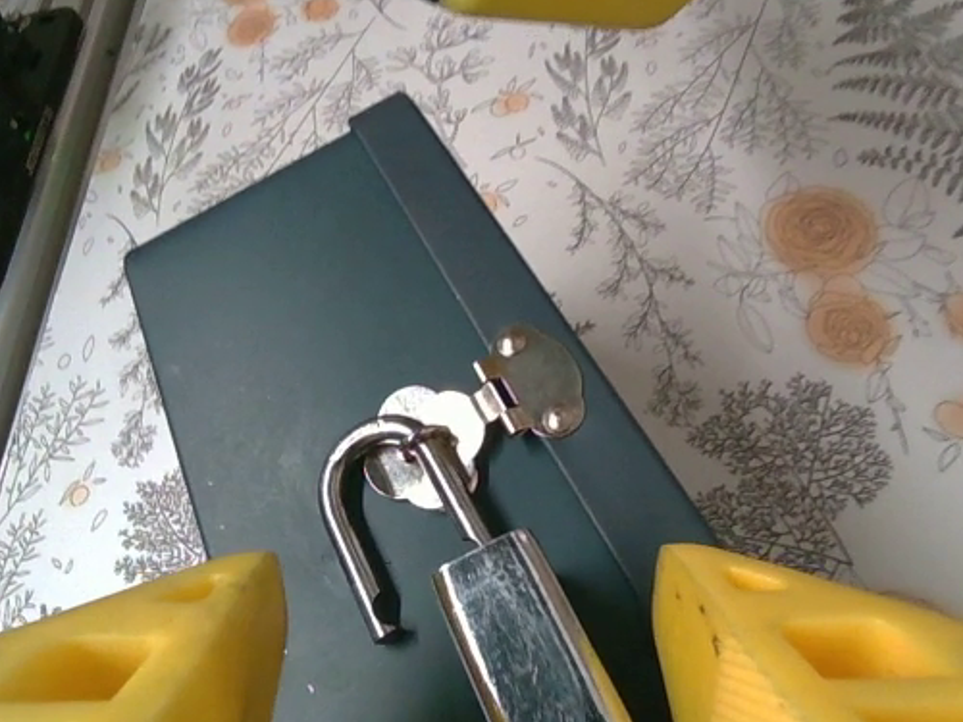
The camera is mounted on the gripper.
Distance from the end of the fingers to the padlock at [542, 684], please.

0.015 meters.

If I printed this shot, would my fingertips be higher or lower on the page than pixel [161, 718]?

Higher.

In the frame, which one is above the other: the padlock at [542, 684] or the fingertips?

The fingertips.

